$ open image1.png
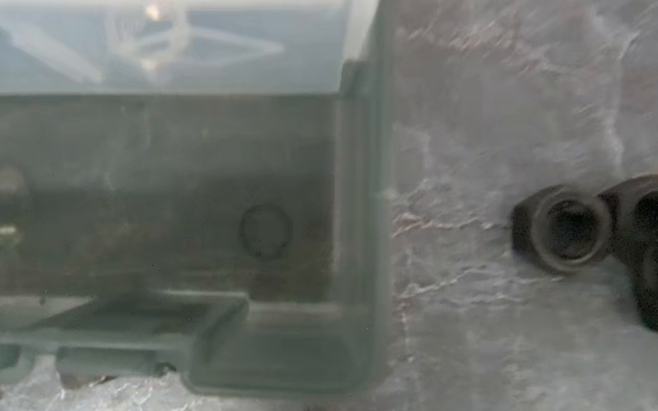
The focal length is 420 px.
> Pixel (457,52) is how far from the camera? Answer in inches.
5.1 inches.
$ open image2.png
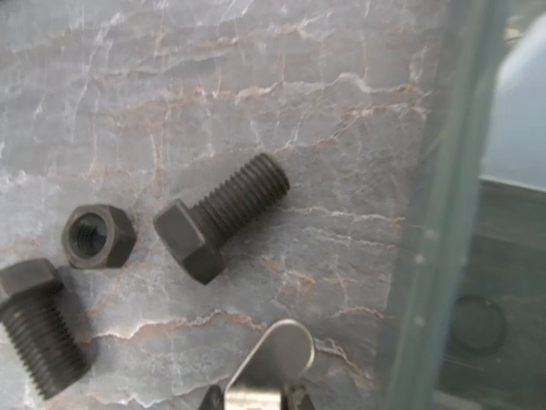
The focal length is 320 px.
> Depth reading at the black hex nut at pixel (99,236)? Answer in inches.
4.3 inches.
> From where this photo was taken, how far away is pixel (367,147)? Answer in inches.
4.3 inches.
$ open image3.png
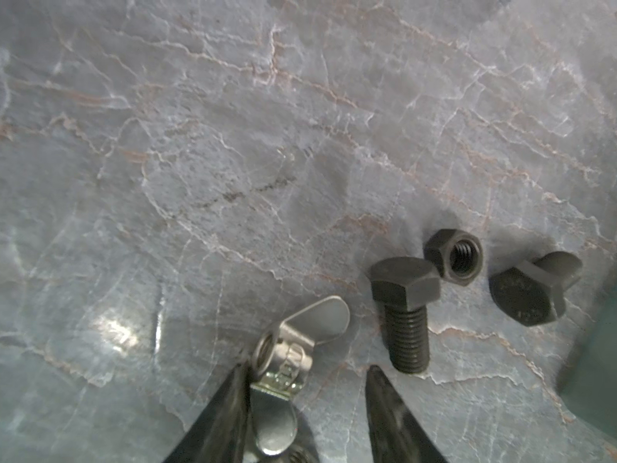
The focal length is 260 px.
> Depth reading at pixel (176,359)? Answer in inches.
3.6 inches.
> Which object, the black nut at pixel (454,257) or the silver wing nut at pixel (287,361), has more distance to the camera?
The black nut.
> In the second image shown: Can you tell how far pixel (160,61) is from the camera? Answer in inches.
5.0 inches.
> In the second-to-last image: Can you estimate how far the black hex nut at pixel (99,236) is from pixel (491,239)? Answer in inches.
4.9 inches.
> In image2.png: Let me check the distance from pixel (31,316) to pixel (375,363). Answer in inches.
4.2 inches.
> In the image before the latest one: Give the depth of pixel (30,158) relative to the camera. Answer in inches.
5.0 inches.
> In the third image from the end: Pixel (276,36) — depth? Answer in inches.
3.3 inches.
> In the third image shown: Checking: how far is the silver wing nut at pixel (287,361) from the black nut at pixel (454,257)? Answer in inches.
3.2 inches.
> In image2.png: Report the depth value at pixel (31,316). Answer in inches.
3.8 inches.
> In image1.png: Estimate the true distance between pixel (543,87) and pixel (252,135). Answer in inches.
3.3 inches.
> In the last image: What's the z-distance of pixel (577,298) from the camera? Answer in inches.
5.7 inches.
